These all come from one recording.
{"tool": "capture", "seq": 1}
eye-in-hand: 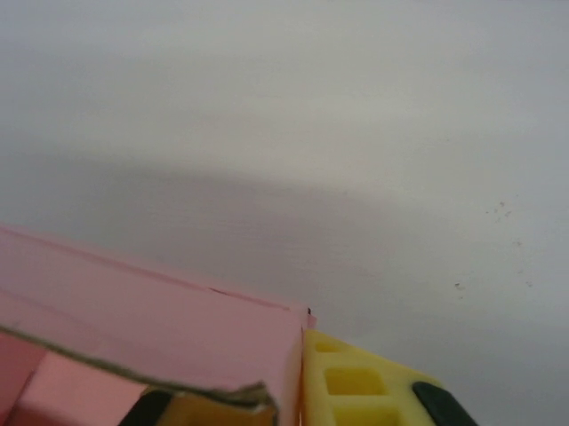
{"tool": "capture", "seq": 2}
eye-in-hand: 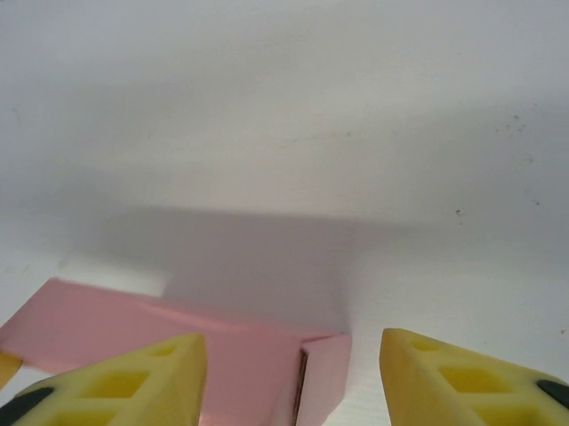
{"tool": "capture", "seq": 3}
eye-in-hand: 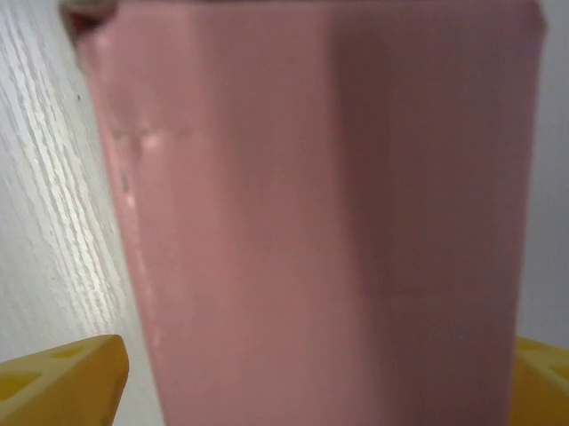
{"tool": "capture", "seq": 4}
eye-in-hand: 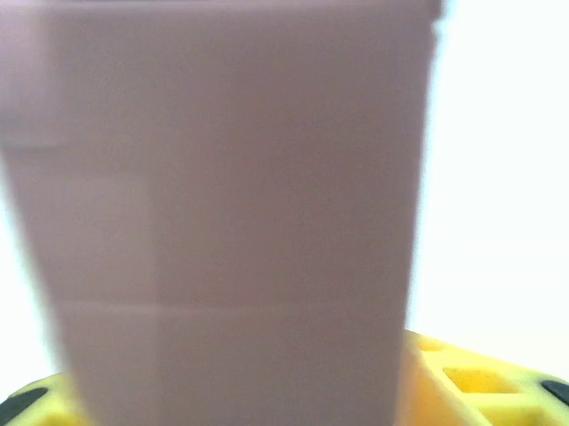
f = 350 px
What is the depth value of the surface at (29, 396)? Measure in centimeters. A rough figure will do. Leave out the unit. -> 6
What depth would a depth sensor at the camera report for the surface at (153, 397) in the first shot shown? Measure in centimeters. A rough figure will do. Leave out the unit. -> 6
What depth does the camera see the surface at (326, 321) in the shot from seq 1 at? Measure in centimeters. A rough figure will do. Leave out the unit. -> 21
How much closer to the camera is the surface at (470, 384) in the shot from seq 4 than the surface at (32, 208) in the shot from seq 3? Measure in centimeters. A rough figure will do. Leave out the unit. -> 5
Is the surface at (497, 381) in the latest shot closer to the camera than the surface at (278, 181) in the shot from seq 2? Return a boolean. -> true
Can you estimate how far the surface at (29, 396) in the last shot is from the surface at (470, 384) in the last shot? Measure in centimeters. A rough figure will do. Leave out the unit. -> 8
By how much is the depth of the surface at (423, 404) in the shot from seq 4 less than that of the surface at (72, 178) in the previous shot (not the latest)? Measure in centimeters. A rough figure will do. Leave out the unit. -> 6
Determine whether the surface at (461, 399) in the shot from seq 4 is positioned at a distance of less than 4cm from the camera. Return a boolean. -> false
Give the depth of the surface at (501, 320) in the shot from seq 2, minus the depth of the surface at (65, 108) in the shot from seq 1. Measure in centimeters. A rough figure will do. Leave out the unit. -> -11
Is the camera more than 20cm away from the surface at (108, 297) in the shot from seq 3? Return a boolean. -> false
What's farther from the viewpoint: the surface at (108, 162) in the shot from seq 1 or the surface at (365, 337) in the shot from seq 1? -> surface at (108, 162) in the shot from seq 1
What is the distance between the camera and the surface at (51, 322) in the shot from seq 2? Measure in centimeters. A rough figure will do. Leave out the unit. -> 17
